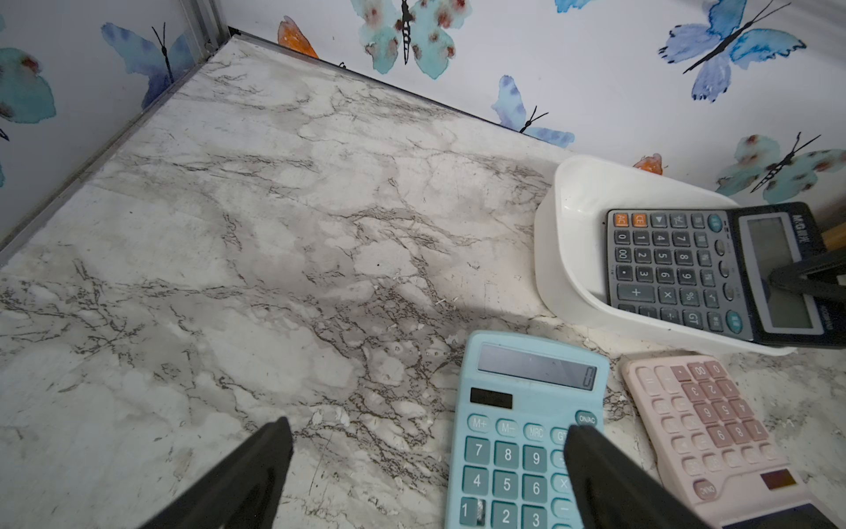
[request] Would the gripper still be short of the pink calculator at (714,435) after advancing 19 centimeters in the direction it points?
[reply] no
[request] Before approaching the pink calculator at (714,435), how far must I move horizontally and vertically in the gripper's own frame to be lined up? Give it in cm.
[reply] You'd move 25 centimeters to the right and 15 centimeters down.
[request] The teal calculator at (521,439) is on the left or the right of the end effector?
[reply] From what I can see, right.
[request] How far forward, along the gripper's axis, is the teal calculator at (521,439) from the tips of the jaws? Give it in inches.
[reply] I'd say 3 inches.
